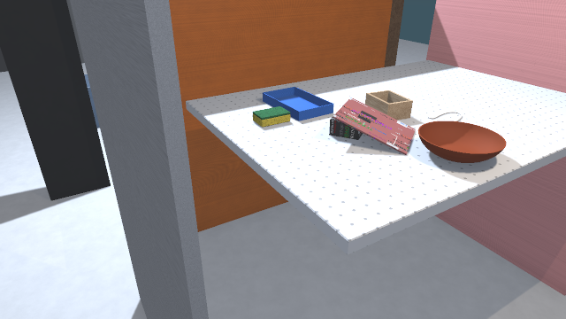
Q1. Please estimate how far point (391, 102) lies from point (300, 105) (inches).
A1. 10.7 inches

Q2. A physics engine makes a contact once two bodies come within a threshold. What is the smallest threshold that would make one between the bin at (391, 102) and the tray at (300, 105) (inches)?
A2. 4.0 inches

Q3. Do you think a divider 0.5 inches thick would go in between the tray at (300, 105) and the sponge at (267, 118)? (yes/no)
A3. yes

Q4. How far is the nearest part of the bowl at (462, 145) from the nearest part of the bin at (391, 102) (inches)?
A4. 5.4 inches

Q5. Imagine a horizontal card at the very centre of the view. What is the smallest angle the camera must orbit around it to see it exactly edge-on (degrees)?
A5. 27°

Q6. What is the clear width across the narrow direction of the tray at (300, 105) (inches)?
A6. 4.7 inches

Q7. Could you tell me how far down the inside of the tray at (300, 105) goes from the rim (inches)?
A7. 1.1 inches

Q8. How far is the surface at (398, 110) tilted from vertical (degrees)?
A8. 0°

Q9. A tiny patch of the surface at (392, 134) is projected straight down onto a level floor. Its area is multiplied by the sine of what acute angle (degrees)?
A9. 70°

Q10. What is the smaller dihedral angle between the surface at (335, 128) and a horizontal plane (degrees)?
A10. 90°

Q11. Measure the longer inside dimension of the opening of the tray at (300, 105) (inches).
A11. 7.8 inches

